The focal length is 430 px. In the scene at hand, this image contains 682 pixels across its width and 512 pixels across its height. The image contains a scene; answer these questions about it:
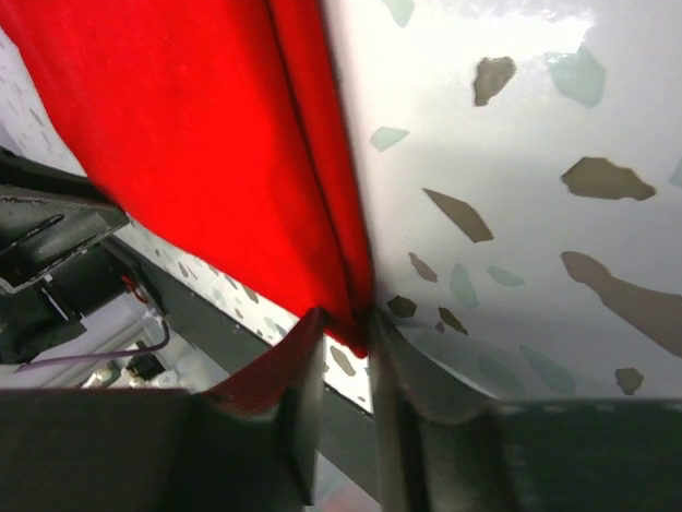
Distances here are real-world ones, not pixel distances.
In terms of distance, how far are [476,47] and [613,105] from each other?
23 millimetres

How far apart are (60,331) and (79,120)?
297 millimetres

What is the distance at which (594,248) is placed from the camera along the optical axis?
7.5 centimetres

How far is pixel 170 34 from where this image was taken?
117mm

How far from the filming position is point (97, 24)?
0.473 ft

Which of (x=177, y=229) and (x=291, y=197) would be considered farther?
(x=177, y=229)

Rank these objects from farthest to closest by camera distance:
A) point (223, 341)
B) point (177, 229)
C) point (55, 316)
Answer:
point (55, 316) > point (223, 341) > point (177, 229)

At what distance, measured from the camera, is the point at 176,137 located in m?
0.16

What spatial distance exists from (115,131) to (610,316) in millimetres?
207

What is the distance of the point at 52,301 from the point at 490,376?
0.46 meters

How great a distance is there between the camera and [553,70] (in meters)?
0.06

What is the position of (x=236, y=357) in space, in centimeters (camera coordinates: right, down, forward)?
(-8.5, 8.3, 35.0)

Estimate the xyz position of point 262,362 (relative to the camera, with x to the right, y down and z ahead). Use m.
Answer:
(-0.017, 0.023, 0.093)

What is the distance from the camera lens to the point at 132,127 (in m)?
0.18

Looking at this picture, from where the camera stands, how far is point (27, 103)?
1.244 feet

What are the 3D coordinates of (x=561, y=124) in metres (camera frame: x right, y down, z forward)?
(0.035, -0.021, 0.067)

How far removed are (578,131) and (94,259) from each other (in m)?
0.50

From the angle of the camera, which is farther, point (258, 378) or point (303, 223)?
point (303, 223)

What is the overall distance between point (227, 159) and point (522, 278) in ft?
0.31

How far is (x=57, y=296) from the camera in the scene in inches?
17.45

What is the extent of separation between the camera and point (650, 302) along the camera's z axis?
7.3 centimetres

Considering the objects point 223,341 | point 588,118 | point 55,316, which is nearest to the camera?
point 588,118
